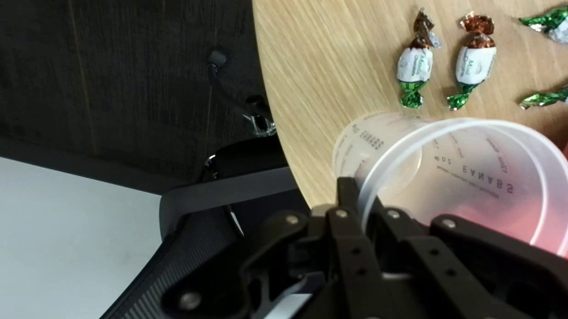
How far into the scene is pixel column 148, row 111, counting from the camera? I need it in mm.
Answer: 1184 millimetres.
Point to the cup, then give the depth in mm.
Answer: column 455, row 180, 198 millimetres
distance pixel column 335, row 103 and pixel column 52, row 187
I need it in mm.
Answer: 1296 millimetres.
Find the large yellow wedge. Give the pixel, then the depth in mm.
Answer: Not visible.
